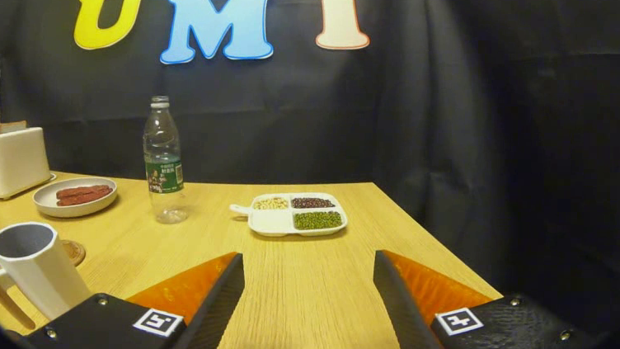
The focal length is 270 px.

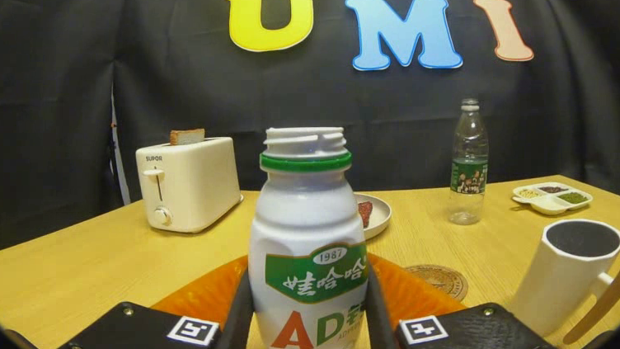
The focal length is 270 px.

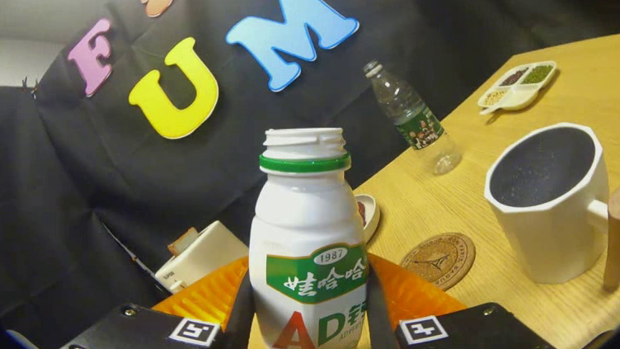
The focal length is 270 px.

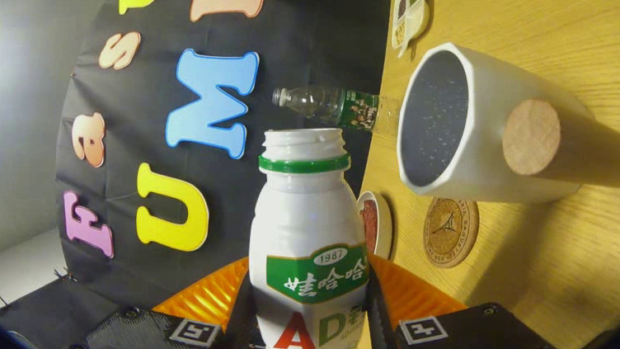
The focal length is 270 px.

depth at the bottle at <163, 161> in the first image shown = 0.394 m.
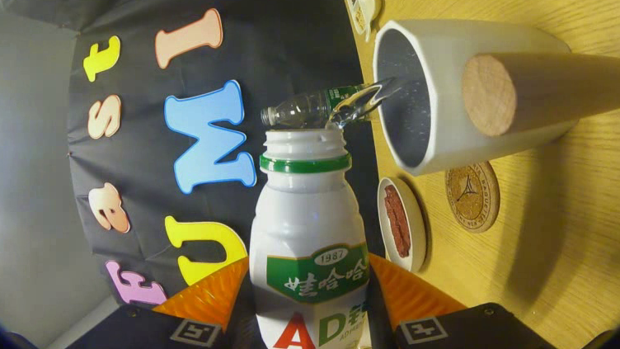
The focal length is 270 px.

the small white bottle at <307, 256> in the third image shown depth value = 0.099 m.
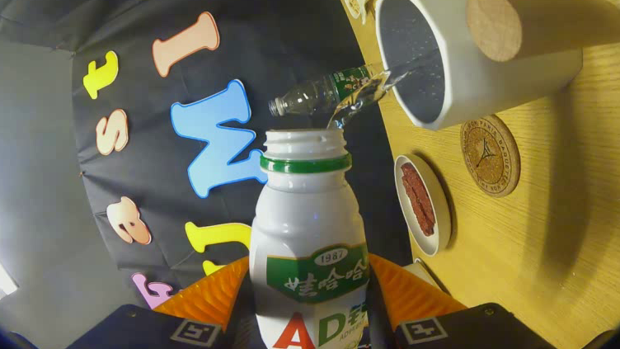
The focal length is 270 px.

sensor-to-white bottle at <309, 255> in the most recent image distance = 0.099 m.
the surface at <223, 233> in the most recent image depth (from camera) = 0.899 m.
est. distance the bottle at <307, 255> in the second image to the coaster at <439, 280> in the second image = 0.226 m.
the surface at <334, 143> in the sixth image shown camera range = 0.103 m.
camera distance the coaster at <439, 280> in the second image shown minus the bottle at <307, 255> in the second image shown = 0.150 m.
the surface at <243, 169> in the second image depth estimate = 0.821 m.
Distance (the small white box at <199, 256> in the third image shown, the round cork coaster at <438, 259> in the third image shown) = 0.380 m.
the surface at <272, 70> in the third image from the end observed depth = 0.760 m.
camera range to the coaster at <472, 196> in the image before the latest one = 0.223 m.
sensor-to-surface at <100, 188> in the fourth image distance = 0.874 m.
